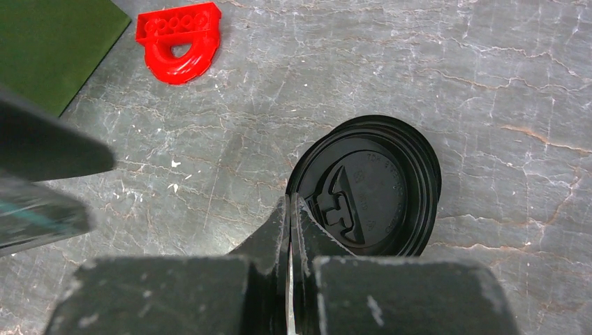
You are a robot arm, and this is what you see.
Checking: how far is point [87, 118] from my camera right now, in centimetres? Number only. 35.9
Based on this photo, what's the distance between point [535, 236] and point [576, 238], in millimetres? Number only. 24
